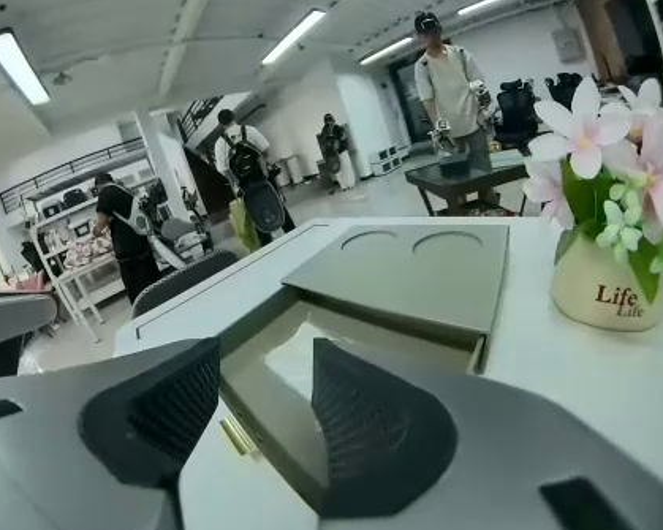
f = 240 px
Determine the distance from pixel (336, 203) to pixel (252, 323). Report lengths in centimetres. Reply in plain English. Between pixel (336, 203) and pixel (252, 323), the distance is 409.4 centimetres.
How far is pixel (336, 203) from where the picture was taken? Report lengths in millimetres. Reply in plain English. Seen from the camera, pixel (336, 203) lies at a depth of 4216 millimetres.
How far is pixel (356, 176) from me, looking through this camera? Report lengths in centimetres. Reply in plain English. Measured from the camera, pixel (356, 176) is 519.7 centimetres away.
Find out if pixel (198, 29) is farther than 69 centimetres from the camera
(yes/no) Yes
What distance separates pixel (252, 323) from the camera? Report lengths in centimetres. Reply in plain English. In camera coordinates, pixel (252, 323) has a depth of 29.4 centimetres.
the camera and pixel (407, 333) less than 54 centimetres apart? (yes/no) Yes
